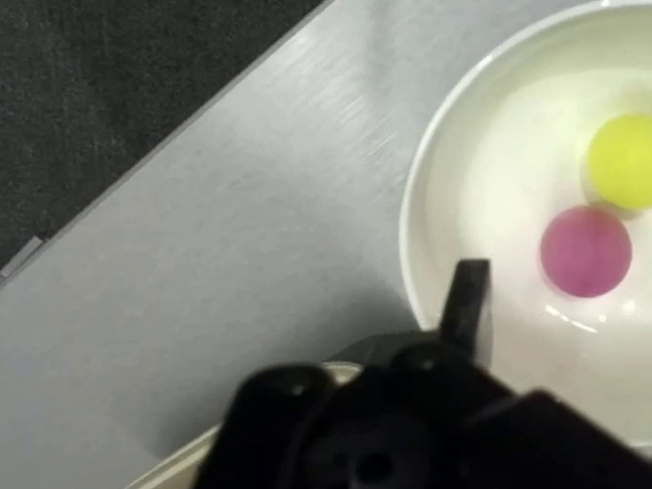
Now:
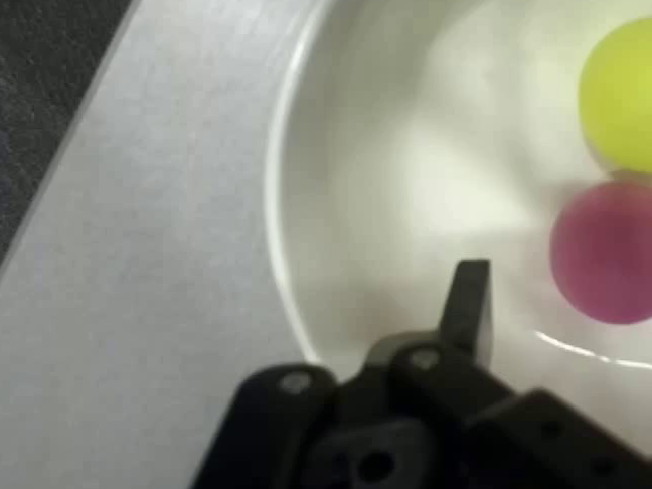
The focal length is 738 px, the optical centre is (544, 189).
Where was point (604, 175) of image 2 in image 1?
[588, 202]
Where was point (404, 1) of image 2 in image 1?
[514, 70]
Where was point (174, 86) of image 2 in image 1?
[324, 71]
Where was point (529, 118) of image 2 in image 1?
[553, 154]
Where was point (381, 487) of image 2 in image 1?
on the gripper
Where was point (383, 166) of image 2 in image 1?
[463, 160]
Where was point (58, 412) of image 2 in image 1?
[150, 273]
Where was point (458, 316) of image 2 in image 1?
on the gripper
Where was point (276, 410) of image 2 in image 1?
on the gripper
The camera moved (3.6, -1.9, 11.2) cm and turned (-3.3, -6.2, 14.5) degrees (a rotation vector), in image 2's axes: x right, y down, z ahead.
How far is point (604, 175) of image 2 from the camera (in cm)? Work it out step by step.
Same point in image 1: (588, 202)
Lens distortion: small
With the camera's turn undone = (588, 202) rotated by (3.3, 6.2, -14.5) degrees = (665, 138)
Parallax in x = 665 - 604 = 61 px
Pixels from centre = 665 - 544 = 121 px
Depth = (focal length * move right - pixels from centre * move ahead) / parallax = (738 * 3.6 - 121 * 11.2) / 61 = (2656.8 - 1355.2) / 61 = 1301.6 / 61 = 21.3 cm
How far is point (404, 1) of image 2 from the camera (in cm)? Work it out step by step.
Same point in image 1: (514, 70)
Lens distortion: small
With the camera's turn undone = (514, 70) rotated by (3.3, 6.2, -14.5) degrees = (559, 28)
Parallax in x = 559 - 404 = 155 px
Pixels from centre = 559 - 544 = 15 px
Depth = (focal length * move right - pixels from centre * move ahead) / parallax = (738 * 3.6 - 15 * 11.2) / 155 = (2656.8 - 168) / 155 = 2488.8 / 155 = 16.1 cm
